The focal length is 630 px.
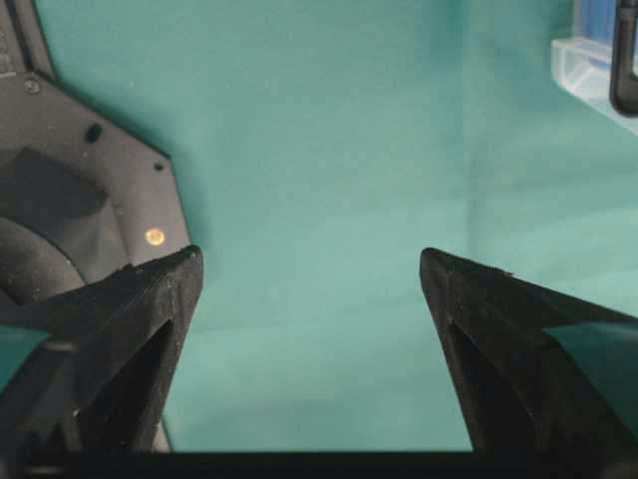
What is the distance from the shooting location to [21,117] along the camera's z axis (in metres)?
0.357

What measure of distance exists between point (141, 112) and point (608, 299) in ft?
1.155

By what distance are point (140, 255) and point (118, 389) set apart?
277mm

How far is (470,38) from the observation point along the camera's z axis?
371mm

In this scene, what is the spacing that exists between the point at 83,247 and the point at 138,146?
70 millimetres

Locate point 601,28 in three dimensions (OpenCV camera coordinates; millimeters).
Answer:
(166, -116, 356)

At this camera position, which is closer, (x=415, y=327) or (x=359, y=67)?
(x=359, y=67)

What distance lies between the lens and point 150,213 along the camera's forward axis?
0.387 meters

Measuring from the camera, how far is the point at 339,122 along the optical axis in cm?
38.6

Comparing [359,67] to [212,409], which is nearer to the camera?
[359,67]

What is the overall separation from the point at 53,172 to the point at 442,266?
0.293 meters

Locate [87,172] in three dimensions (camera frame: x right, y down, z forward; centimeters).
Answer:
(-13.1, -3.7, 37.6)

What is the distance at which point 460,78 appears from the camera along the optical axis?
38.0 cm

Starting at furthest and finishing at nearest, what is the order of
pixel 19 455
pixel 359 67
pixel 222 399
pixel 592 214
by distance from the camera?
pixel 222 399 → pixel 592 214 → pixel 359 67 → pixel 19 455

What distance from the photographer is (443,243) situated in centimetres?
43.0

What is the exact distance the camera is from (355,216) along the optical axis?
415 millimetres

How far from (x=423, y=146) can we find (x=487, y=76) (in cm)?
5.6

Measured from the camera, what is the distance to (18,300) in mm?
322

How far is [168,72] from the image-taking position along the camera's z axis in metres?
0.363

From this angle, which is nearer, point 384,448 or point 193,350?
point 193,350

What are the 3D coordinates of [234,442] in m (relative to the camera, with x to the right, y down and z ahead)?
(-0.057, 0.162, 0.496)

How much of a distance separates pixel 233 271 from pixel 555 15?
254mm

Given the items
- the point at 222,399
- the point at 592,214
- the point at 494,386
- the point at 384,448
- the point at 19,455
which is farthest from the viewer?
the point at 384,448
